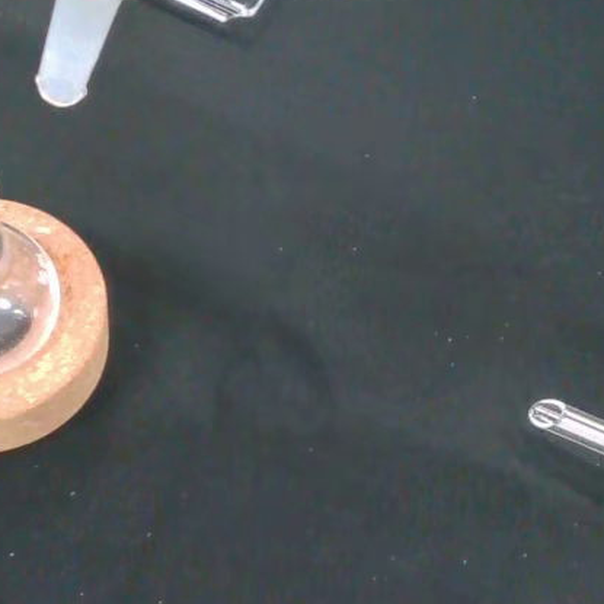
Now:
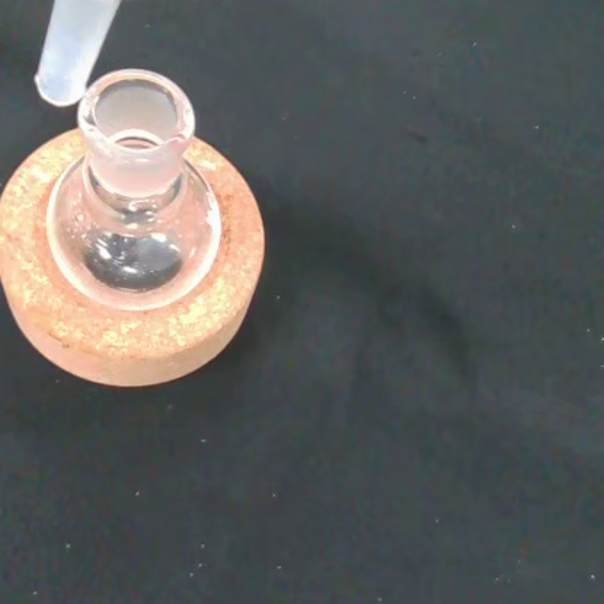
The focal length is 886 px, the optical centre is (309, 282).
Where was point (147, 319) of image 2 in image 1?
out of view
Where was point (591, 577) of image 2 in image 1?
[462, 562]
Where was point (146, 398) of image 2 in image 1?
[11, 460]
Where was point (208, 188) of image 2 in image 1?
[40, 250]
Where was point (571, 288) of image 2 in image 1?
[414, 298]
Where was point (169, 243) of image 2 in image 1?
[13, 309]
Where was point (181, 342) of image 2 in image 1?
[30, 400]
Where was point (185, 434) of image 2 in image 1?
[54, 489]
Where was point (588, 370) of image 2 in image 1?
[438, 370]
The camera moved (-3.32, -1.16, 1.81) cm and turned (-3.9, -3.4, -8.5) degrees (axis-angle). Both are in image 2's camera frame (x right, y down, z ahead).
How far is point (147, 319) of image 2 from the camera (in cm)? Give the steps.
Same point in image 1: out of view, so can't triangulate
Depth ≈ 25.4 cm
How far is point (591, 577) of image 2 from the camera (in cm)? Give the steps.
Same point in image 1: (462, 562)
Lens distortion: small
With the camera's turn undone = (462, 562) rotated by (3.9, 3.4, 8.5) degrees = (475, 523)
Parallax in x = 475 − 591 = -116 px
Pixels from centre = 475 − 309 = 166 px
Depth = (focal length × move right − pixels from centre × move ahead) ÷ parallax = (886 × (-3.32) − 166 × 1.81) ÷ (-116) = (-2941.52 − 300.46) ÷ (-116) = -3241.98 ÷ (-116) = 27.9 cm
